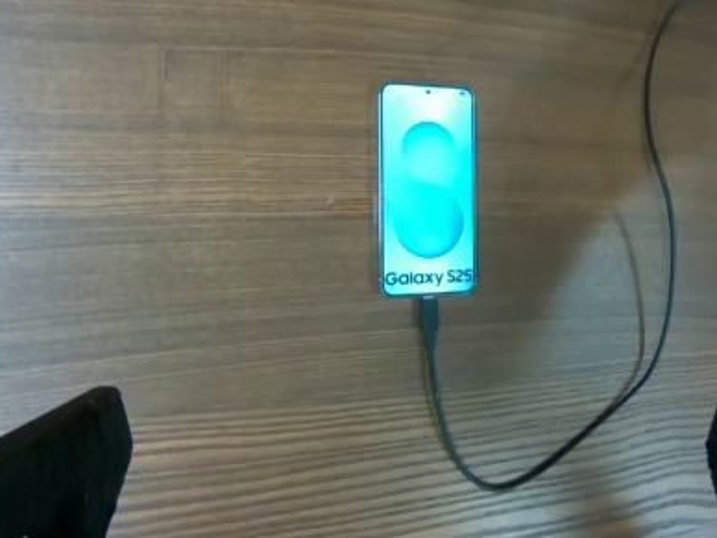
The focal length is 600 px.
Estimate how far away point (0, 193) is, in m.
0.334
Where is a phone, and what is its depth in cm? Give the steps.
Position in the image: (425, 111)
Opposite edges: (427, 85), (427, 294)
Size in the image = 294 − 85 = 209 px
Actual size ≈ 14.5 cm
Distance = focal length × actual size ÷ size in the image = 600 × 14.5 ÷ 209 = 41.6 cm
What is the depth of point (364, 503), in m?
0.402
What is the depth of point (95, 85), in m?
0.353
